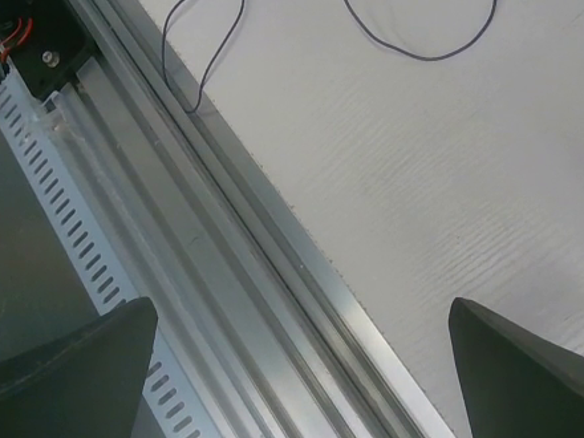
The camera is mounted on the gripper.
The aluminium rail at pixel 262,276 sits 341 mm from the camera.
From the viewpoint of this photo, the spot at 365,238 is 319 mm away.
The estimated depth of the spot at 248,286 from the camera is 344 mm.
